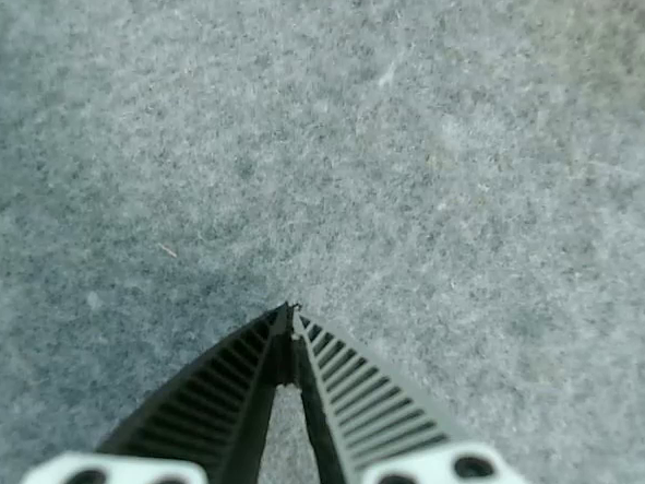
how far away is the spot at (534, 381) from the camera in this shot
[A] 14 cm [B] 5 cm [C] 3 cm [D] 8 cm
-> [A]
how far away is the spot at (576, 296) from the camera in this shot
[A] 14 cm [B] 8 cm
-> [A]
how far away is the spot at (157, 376) from the camera in this shot
[A] 14 cm [B] 23 cm [C] 62 cm [D] 38 cm
-> [A]
how far away is the spot at (160, 483) from the camera in this shot
[A] 4 cm [B] 7 cm
-> [B]
how far away is the spot at (188, 323) from the camera in this shot
[A] 7 cm [B] 14 cm
-> [B]
how far away is the spot at (108, 262) from the camera in this shot
[A] 14 cm [B] 4 cm [C] 7 cm [D] 2 cm
-> [A]
Distance between the spot at (576, 296) and the spot at (108, 262) please
[A] 13 cm [B] 5 cm [C] 8 cm [D] 3 cm
-> [A]
